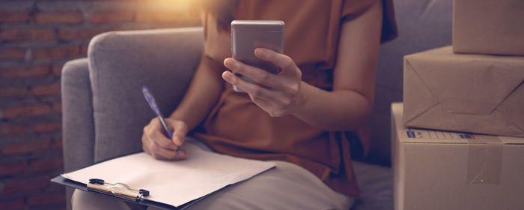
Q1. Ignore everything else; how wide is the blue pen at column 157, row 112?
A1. Approximately 1.1 centimetres.

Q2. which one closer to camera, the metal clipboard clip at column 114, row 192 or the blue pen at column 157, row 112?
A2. The nearer one is the metal clipboard clip.

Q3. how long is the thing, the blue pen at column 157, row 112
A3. It measures roughly 15.3 centimetres.

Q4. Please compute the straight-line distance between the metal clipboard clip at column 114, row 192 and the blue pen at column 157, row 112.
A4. Best guess: 25.3 centimetres.

